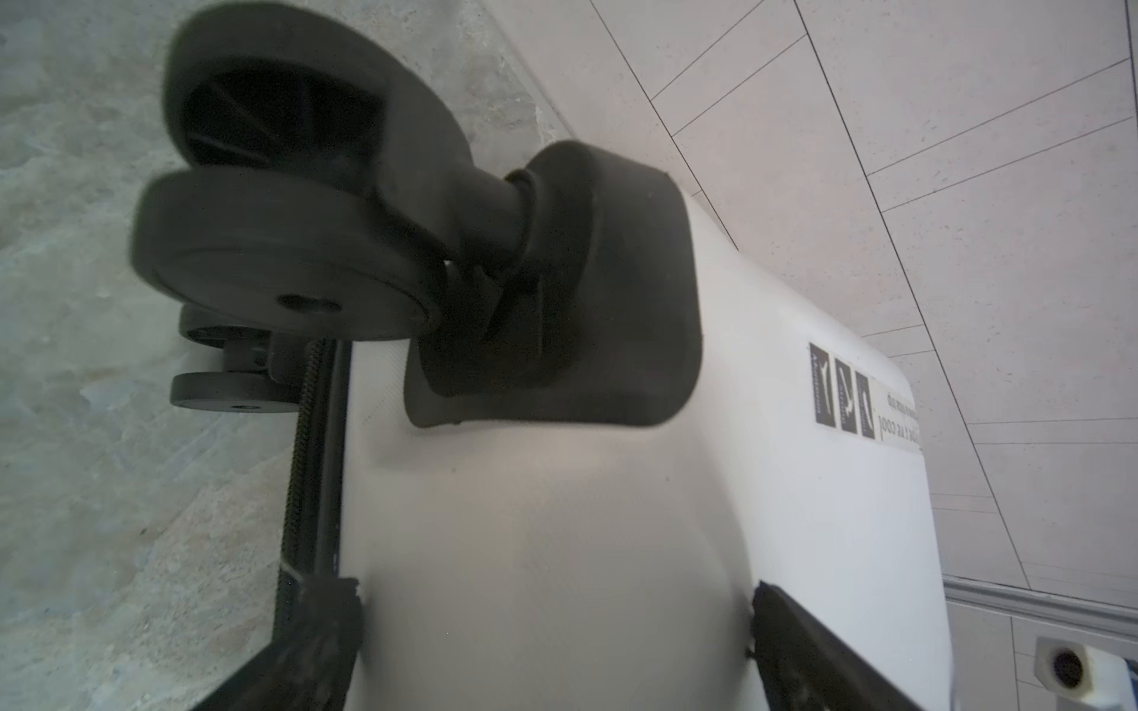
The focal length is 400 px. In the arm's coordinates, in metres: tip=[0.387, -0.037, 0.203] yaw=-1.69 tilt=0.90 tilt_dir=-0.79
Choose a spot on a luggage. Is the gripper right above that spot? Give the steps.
Luggage: pixel (555, 523)
Where the gripper would land: (548, 605)
Offset right in the image ~ -0.011 m
Offset up in the image ~ 0.020 m
Image right, in the arm's axes = (cos(yaw), sin(yaw)) = (cos(-1.69), sin(-1.69)) = (-0.119, -0.993)
Image up, in the arm's axes = (-sin(yaw), cos(yaw)) = (0.993, -0.119)
Move = offset right * image right + offset up * image up = -0.011 * (-0.119, -0.993) + 0.020 * (0.993, -0.119) = (0.021, 0.009) m
New position = tip + move = (0.387, -0.037) + (0.021, 0.009) = (0.408, -0.028) m
Length of the move = sqrt(0.021**2 + 0.009**2) = 0.023 m
Lined up (within 0.02 m)? 0.023 >= 0.02, so no
